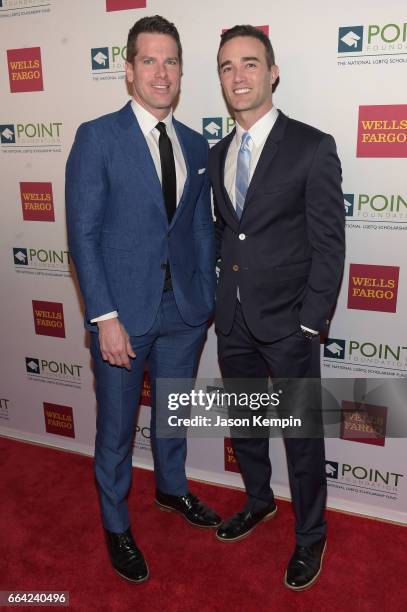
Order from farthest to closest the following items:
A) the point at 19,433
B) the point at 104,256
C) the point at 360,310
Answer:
the point at 19,433 > the point at 360,310 > the point at 104,256

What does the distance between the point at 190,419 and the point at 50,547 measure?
3.10 ft

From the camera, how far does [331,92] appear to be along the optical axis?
98.9 inches

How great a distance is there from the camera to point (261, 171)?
2.23m

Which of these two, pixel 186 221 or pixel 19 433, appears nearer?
pixel 186 221

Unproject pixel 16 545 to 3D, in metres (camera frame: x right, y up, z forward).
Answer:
(-0.87, -1.12, 2.69)

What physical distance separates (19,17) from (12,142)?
64 cm

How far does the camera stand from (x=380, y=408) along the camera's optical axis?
9.20ft

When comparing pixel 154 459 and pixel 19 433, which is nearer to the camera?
pixel 154 459

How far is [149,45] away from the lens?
219cm

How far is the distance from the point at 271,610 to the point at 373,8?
2.48 m

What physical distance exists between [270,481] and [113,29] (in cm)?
245

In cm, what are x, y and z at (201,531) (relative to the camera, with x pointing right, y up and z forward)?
(-1, -109, 278)

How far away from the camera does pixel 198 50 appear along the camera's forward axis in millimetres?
2688

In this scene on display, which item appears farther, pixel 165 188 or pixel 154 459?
pixel 154 459

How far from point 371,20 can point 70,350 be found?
2.32 metres

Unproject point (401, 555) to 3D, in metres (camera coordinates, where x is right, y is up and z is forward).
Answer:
(0.89, -1.13, 2.60)

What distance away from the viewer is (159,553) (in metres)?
2.62

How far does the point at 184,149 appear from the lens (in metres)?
2.43

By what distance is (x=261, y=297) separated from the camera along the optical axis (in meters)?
2.32

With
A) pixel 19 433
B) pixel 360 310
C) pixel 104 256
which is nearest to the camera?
pixel 104 256

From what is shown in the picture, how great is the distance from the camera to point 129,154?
2217 mm

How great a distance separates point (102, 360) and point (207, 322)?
21.6 inches
